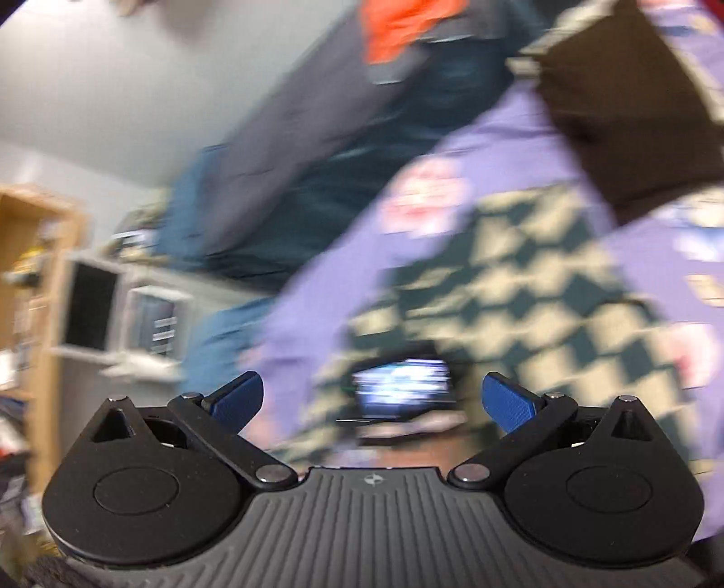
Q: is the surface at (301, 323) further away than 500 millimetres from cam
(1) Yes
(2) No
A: 1
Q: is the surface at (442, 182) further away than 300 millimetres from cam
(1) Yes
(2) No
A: 1
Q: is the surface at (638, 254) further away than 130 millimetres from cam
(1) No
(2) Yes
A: 2
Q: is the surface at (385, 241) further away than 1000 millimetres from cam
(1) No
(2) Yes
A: 1
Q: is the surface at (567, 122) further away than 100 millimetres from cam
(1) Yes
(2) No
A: 1
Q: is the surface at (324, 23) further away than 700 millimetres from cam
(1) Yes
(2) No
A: 1
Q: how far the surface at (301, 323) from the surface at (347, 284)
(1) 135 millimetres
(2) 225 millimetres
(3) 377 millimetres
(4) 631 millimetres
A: 1
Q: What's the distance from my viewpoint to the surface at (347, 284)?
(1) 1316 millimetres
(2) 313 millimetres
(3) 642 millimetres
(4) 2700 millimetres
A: 3
